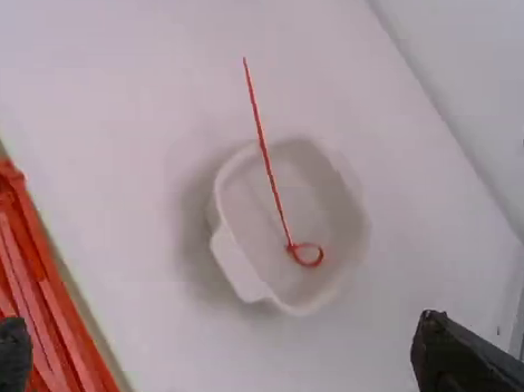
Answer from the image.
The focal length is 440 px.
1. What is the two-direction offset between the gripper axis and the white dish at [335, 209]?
Right by 121 millimetres / down by 163 millimetres
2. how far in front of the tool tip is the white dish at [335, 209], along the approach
335 millimetres
